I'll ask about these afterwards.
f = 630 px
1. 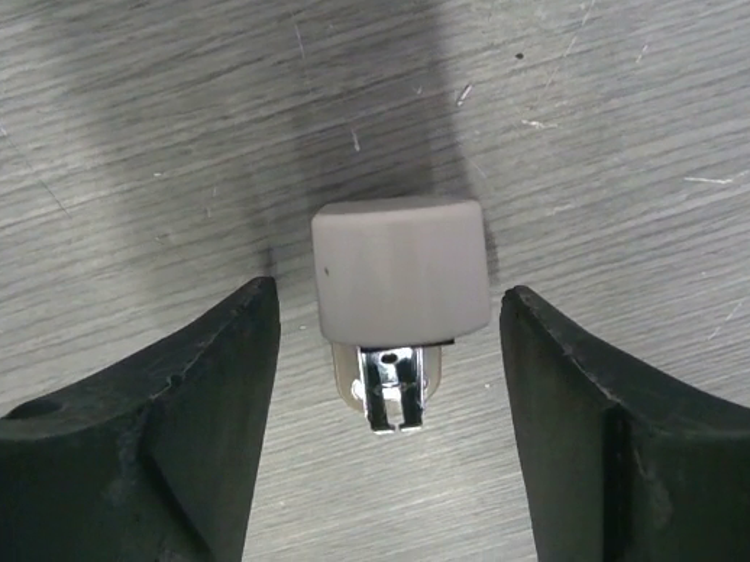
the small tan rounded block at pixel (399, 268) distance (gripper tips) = 29 mm
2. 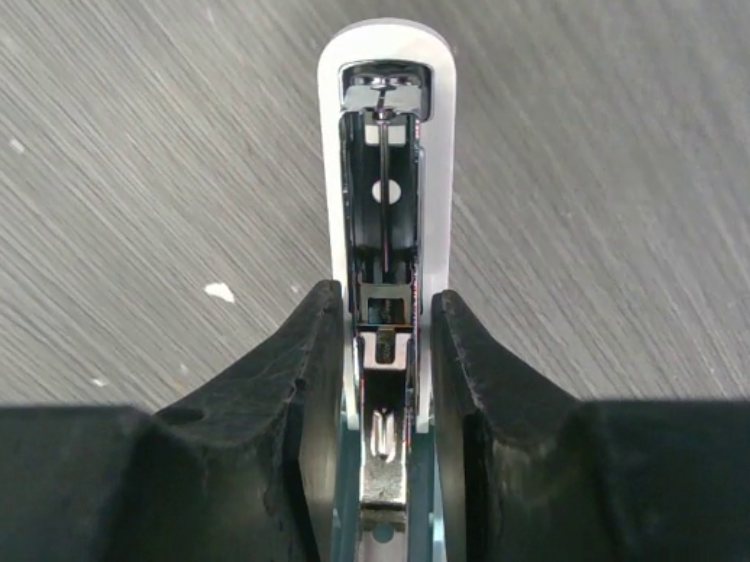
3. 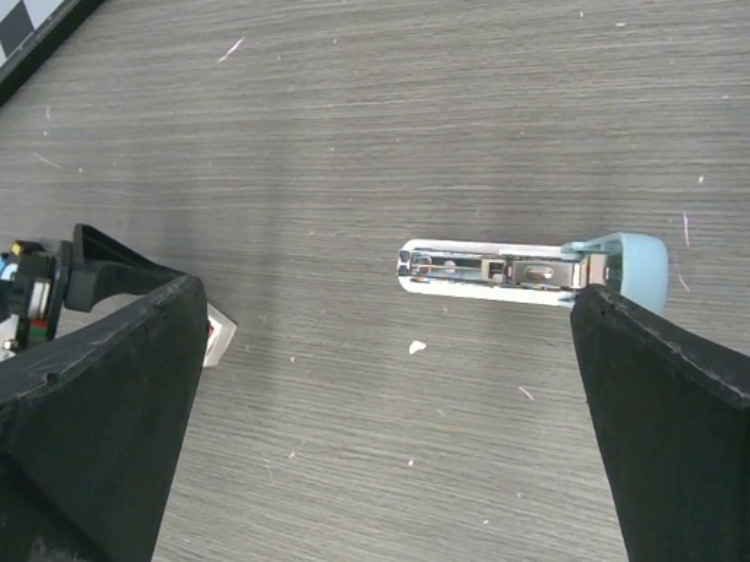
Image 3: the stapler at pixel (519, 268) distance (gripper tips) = 165 mm
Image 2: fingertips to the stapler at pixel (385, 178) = 34 mm
